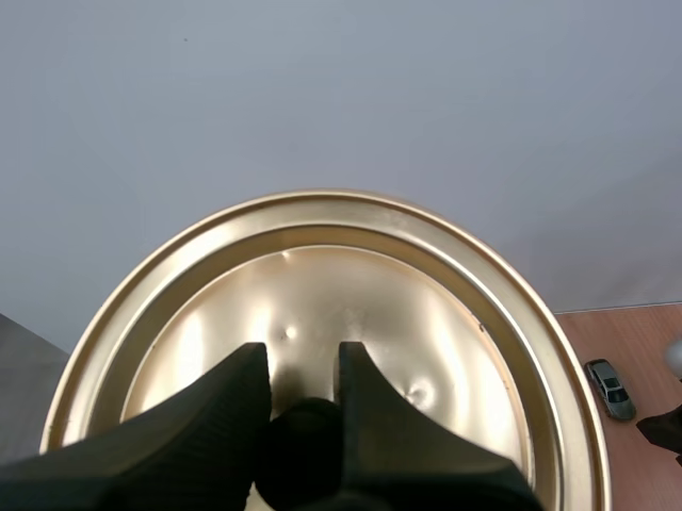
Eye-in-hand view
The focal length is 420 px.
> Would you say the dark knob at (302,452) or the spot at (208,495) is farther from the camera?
the dark knob at (302,452)
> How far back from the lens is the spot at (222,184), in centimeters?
about 33.2cm
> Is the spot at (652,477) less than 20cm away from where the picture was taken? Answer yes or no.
no
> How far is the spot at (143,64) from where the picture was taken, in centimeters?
about 25.2cm
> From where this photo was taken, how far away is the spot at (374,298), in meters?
about 0.140m
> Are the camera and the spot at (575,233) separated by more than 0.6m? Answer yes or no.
no
